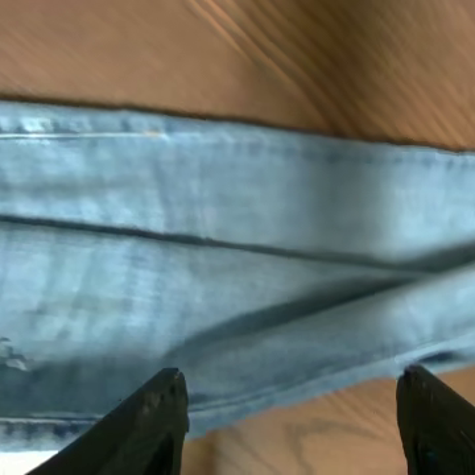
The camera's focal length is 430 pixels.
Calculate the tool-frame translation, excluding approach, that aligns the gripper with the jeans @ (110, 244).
You'd move 12.7 cm left and 6.3 cm down.
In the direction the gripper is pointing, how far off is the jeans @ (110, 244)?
19.3 cm ahead.
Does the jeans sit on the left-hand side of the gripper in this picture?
yes
